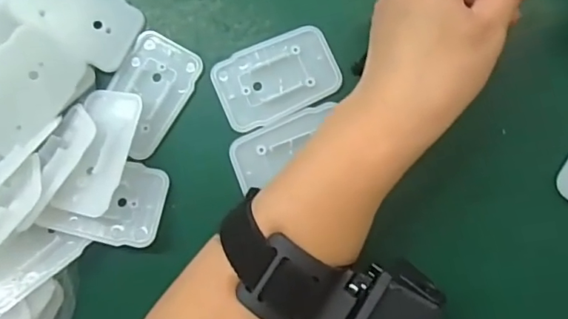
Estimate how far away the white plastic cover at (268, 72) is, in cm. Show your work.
Edge pixels: (219, 101), (332, 53)
Actual size ≈ 7.1 cm
Size in the image = √((332 − 219)² + (101 − 53)²) = 123 px
Focal length ≈ 530 px
Depth = focal length × actual size / size in the image = 530 × 7.1 / 123 = 30.6 cm
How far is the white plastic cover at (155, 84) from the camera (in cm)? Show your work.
Edge pixels: (196, 54), (129, 158)
Actual size ≈ 7.2 cm
Size in the image = √((196 − 129)² + (158 − 54)²) = 124 px
Depth = focal length × actual size / size in the image = 530 × 7.2 / 124 = 30.8 cm
